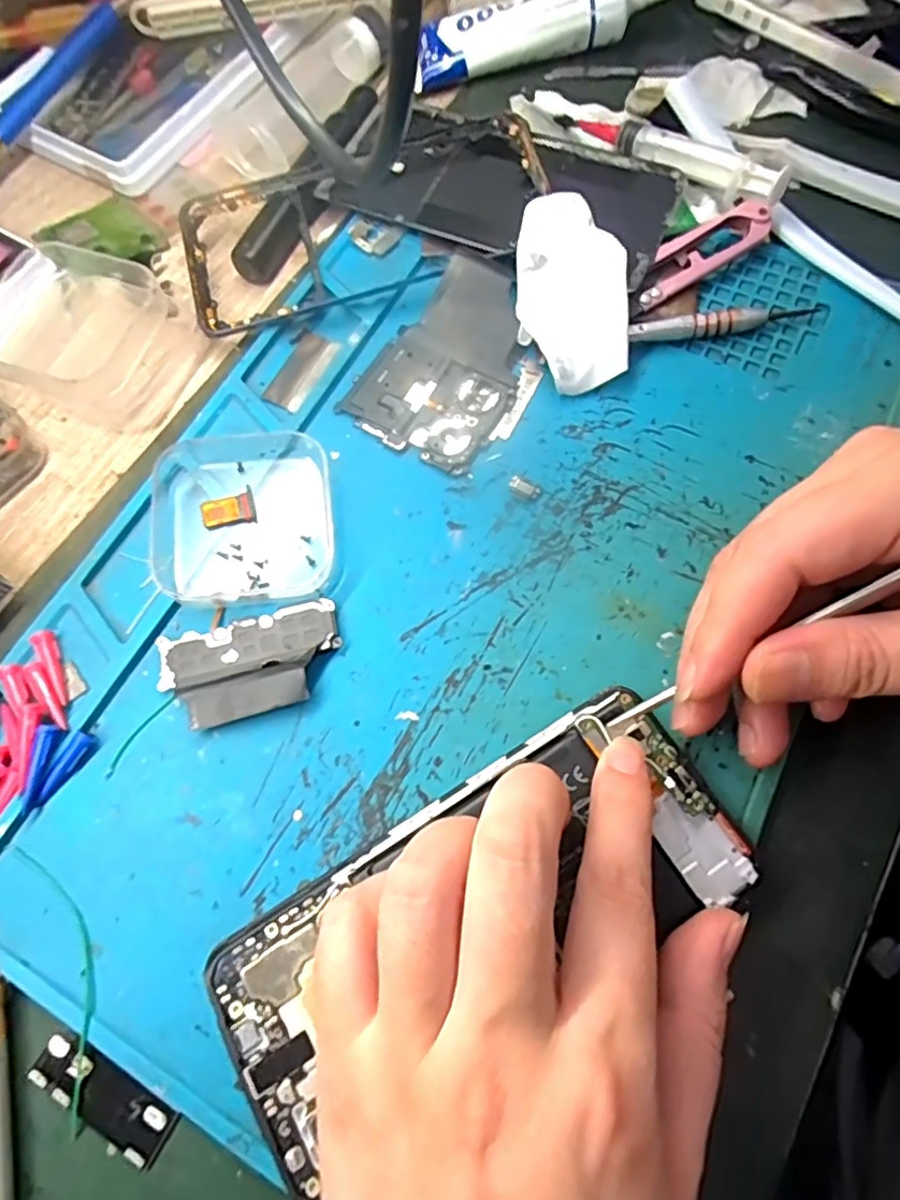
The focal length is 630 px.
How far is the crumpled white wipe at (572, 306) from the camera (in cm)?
25.4
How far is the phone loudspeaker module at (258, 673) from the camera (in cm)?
21.5
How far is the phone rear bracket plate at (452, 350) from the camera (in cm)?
25.5
